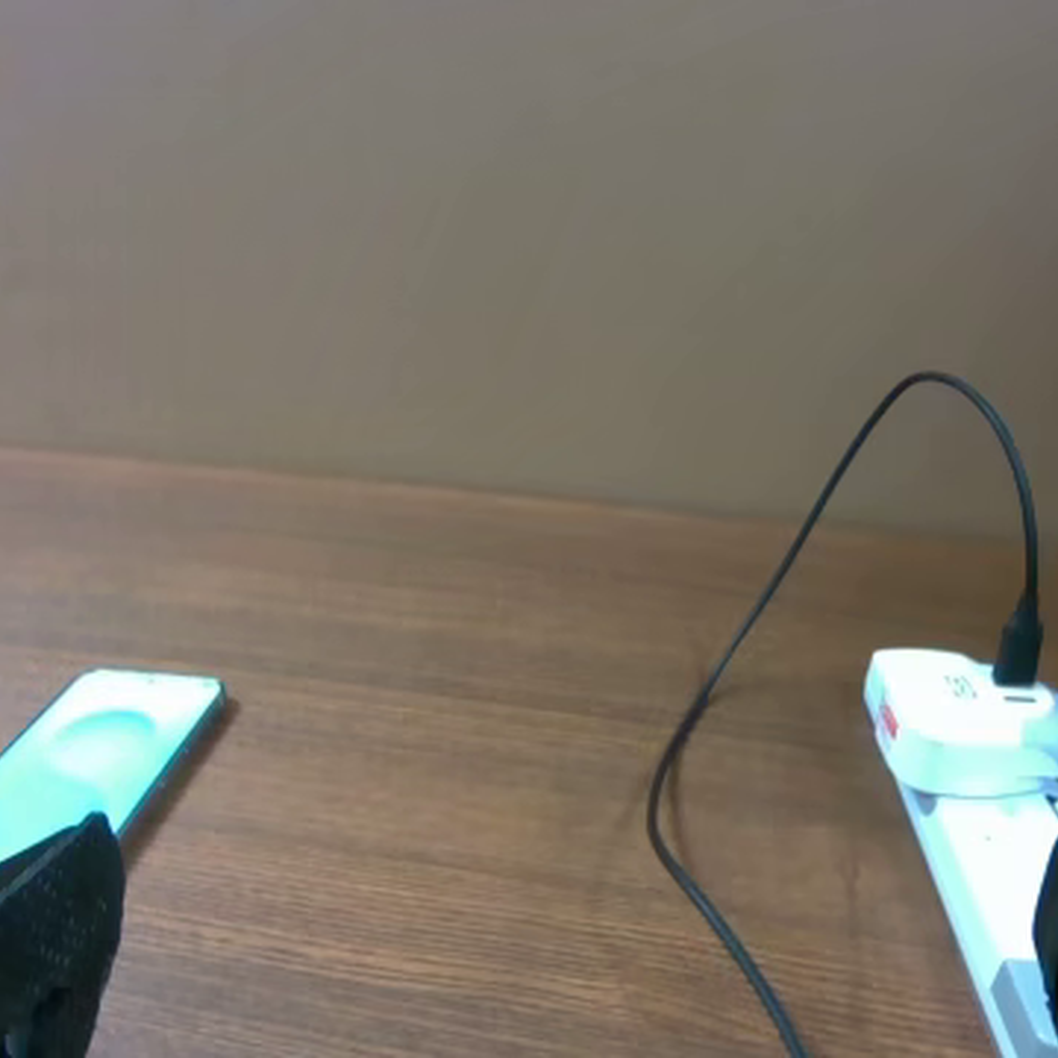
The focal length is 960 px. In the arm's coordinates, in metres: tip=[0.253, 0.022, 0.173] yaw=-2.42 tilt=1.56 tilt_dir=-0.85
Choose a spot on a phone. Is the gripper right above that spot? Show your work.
Phone: at (92, 759)
Where the gripper would land: below the picture
Error right in the picture ≈ -0.185 m
Error up in the picture ≈ 0.226 m
Picture right, in the arm's axes = (cos(yaw), sin(yaw)) = (cos(-2.42), sin(-2.42)) = (-0.751, -0.661)
Picture up, in the arm's axes = (-sin(yaw), cos(yaw)) = (0.661, -0.751)
Move = error right × picture right + error up × picture up = -0.185 × (-0.751, -0.661) + 0.226 × (0.661, -0.751) = (0.288, -0.047) m
New position = tip + move = (0.253, 0.022) + (0.288, -0.047) = (0.541, -0.025) m
Length of the move = √(0.288² + (-0.047)²) = 0.292 m
Lined up (within 0.02 m)? 0.292 ≥ 0.02, so no
